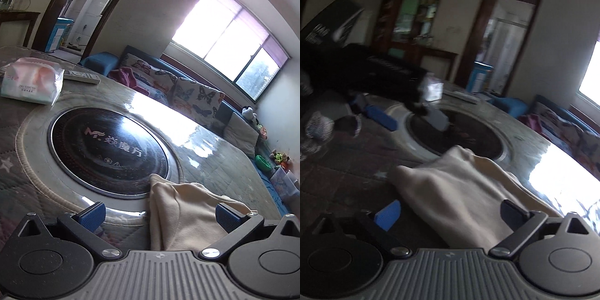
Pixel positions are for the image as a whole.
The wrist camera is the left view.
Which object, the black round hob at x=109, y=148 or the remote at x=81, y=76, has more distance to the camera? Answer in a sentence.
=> Depth comparison of the black round hob at x=109, y=148 and the remote at x=81, y=76: the farther is the remote.
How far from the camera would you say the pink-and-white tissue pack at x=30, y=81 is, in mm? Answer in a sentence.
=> The pink-and-white tissue pack at x=30, y=81 is at a depth of 233 mm.
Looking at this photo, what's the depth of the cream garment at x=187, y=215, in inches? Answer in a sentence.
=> The range from the camera to the cream garment at x=187, y=215 is 8.6 in.
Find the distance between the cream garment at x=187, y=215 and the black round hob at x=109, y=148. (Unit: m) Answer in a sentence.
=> The real-world distance between the cream garment at x=187, y=215 and the black round hob at x=109, y=148 is approximately 0.170 m.
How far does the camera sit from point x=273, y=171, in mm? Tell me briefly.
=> The distance between the lens and point x=273, y=171 is 1823 mm.
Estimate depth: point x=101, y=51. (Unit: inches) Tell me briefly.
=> From the lens, point x=101, y=51 is about 66.9 in away.
